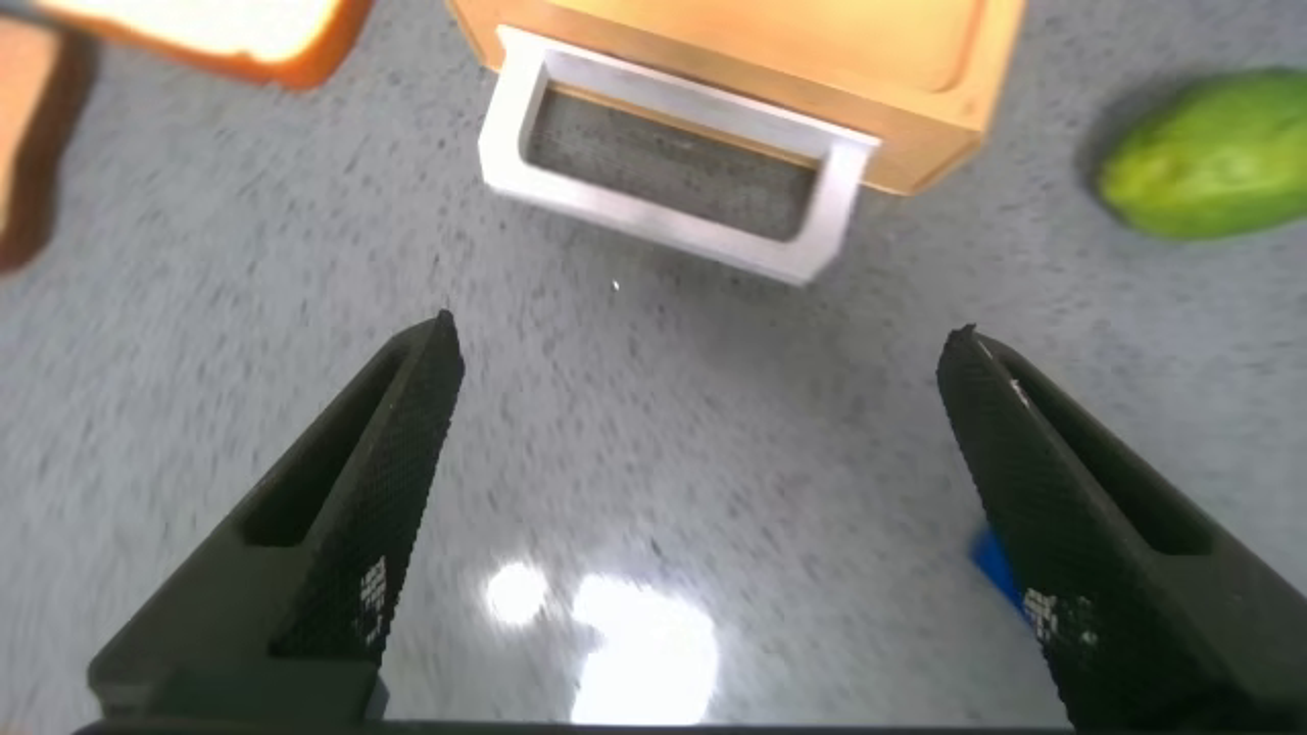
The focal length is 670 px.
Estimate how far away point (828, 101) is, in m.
0.227
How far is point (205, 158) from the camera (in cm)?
30.3
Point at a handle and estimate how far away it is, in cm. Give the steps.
Location: (542, 62)
Opposite edges: (490, 104), (849, 215)
Span in pixels = sqrt((849 - 490)**2 + (215 - 104)**2) = 376 px
Real span ~ 14.5 cm
Distance = focal length * real span / span in pixels = 670 * 14.5 / 376 = 25.8 cm
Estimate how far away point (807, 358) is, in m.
0.295
